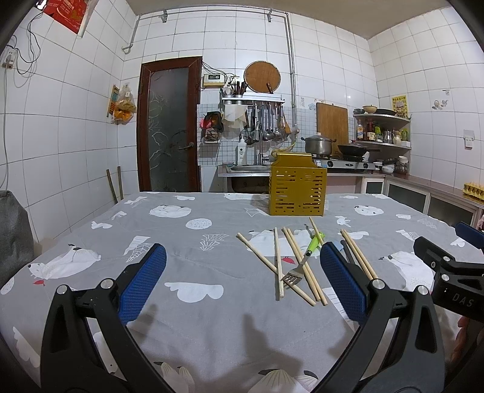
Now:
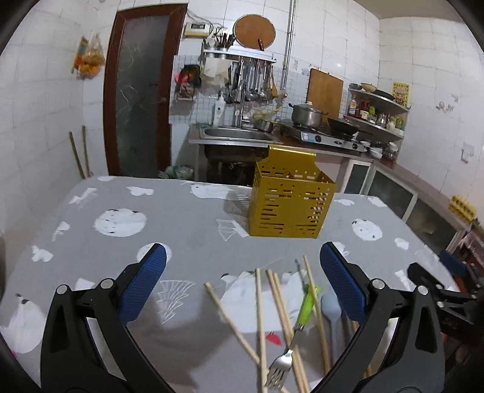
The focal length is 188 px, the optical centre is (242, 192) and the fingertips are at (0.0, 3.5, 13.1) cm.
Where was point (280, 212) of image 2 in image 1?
[289, 193]
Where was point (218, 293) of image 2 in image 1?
[246, 238]
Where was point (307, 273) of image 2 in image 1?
[314, 228]
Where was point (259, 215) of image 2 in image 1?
[275, 197]
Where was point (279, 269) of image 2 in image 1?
[291, 228]
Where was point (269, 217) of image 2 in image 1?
[282, 198]
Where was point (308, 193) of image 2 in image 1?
[307, 176]
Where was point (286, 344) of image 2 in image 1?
[299, 262]
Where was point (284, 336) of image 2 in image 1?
[296, 258]
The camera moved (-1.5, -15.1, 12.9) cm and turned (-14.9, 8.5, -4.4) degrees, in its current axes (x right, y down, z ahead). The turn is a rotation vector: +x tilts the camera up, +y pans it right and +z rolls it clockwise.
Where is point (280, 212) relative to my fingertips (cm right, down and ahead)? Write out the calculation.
Match in image 1: (289, 193)
Lens distortion: small
With the camera's turn undone = (289, 193) rotated by (14.9, -8.5, 4.4) degrees = (263, 146)
Parallax in y = 146 - 212 = -66 px
Pixels from centre = 146 - 192 = -46 px
Depth = (focal length × move down - pixels from centre × move ahead) / parallax = (188 × (-15.1) - (-46) × 12.9) / (-66) = (-2838.8 - (-593.4)) / (-66) = -2245.4 / (-66) = 34.0 cm
Right of the camera ≈ 7.2 cm
Down from the camera ≈ 3.7 cm
From the fingertips = (right, down, depth) - fingertips = (7.2, 3.7, 34.0) - (0.0, 3.5, 13.1) = (7.2, 0.2, 20.9) cm
Between the fingers? no
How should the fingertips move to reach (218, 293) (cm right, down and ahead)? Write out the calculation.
Match in image 1: (246, 238)
Lens distortion: too large to triangulate
Depth ≈ 24.0 cm
Right of the camera ≈ -3.4 cm
Down from the camera ≈ 14.5 cm
From the fingertips = (right, down, depth) - fingertips = (-3.4, 14.5, 24.0) - (0.0, 3.5, 13.1) = (-3.4, 11.0, 10.9) cm
Between the fingers? no
